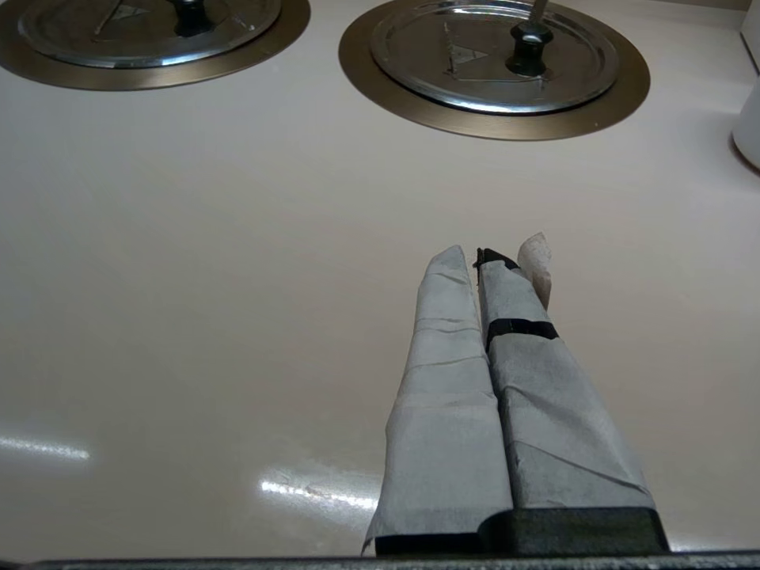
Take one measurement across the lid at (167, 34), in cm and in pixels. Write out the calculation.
Actual size: about 21.4 cm
Endpoints: (20, 34), (260, 34)
Size in pixels = 260 - 20 = 240 px
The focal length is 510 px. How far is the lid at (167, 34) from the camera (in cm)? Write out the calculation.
Depth = focal length * actual size / size in pixels = 510 * 21.4 / 240 = 45.5 cm
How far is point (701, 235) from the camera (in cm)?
35.1
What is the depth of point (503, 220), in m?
0.349
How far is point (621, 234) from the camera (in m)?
0.347
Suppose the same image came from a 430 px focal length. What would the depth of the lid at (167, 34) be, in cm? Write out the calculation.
Depth = focal length * actual size / size in pixels = 430 * 21.4 / 240 = 38.3 cm
